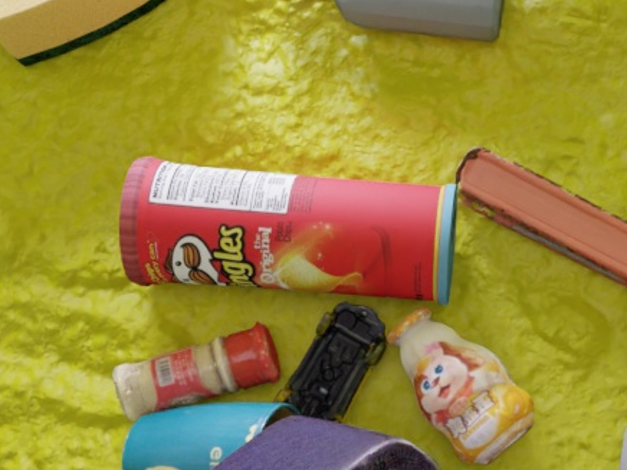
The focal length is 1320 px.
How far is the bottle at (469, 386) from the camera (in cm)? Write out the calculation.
Edge pixels: (402, 319), (512, 445)
True size parallel to the image plane: about 11.0 cm
Size in pixels = sqrt((512 - 402)^2 + (445 - 319)^2) = 167 px
Depth = focal length * true size / size in pixels = 1320 * 11.0 / 167 = 86.9 cm
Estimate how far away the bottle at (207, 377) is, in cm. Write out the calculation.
Edge pixels: (117, 396), (275, 349)
True size parallel to the image plane: about 11.2 cm
Size in pixels = sqrt((275 - 117)^2 + (396 - 349)^2) = 165 px
Depth = focal length * true size / size in pixels = 1320 * 11.2 / 165 = 89.6 cm
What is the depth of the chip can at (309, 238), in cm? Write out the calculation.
Edge pixels: (119, 219), (454, 240)
True size parallel to the image plane: about 22.5 cm
Size in pixels = sqrt((454 - 119)^2 + (240 - 219)^2) = 336 px
Depth = focal length * true size / size in pixels = 1320 * 22.5 / 336 = 88.4 cm
